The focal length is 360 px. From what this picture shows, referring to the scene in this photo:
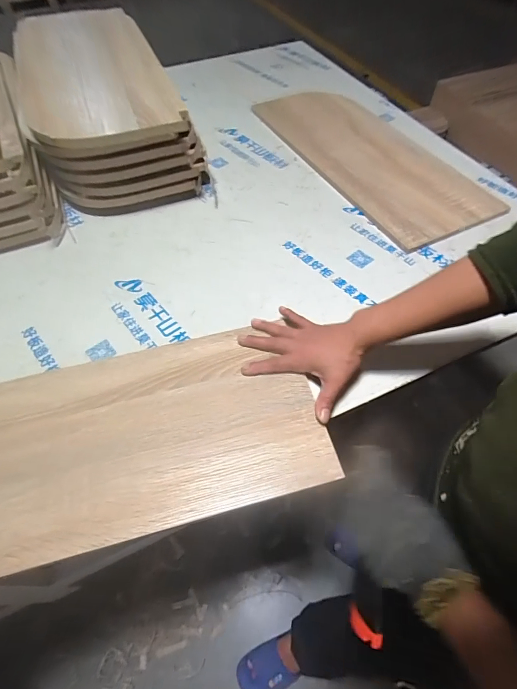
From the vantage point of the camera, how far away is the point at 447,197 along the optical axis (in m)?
0.70

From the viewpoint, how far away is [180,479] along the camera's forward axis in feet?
1.34

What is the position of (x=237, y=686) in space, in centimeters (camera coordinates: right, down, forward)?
(-5.3, 85.8, 90.3)

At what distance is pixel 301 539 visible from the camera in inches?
43.69

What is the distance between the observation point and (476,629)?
0.30m

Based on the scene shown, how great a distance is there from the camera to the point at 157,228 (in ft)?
2.22

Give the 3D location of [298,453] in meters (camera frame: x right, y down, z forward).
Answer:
(0.046, 0.127, 0.422)

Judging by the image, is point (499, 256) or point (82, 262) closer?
point (499, 256)

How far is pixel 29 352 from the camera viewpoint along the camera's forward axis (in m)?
0.53

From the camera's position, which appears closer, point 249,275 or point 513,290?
point 513,290

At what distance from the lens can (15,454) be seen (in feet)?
1.43

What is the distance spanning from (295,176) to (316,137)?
0.11 metres

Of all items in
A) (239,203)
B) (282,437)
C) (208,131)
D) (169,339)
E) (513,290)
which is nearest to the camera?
(513,290)

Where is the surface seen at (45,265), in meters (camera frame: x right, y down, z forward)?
(-0.369, -0.136, 0.636)

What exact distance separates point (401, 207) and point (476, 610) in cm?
61.3

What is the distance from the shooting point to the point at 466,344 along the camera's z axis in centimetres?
50.5

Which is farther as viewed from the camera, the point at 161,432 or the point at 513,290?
the point at 161,432

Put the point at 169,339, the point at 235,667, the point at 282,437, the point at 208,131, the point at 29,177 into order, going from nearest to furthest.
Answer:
the point at 282,437
the point at 169,339
the point at 29,177
the point at 208,131
the point at 235,667

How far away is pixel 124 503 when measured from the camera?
1.298 ft

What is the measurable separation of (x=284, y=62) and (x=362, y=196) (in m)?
0.68

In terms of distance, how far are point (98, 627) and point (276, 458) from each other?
0.95 meters

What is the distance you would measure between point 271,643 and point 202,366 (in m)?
0.90

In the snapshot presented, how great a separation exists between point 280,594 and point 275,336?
87.4 cm
